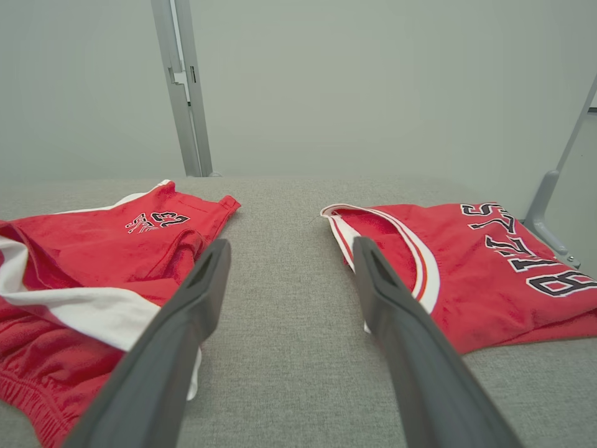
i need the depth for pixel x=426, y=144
818 mm
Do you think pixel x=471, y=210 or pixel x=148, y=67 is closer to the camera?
pixel x=471, y=210
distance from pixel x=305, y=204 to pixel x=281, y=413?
255 mm
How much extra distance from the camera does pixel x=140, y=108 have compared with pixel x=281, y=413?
526 mm
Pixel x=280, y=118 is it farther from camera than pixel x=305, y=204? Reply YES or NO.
YES
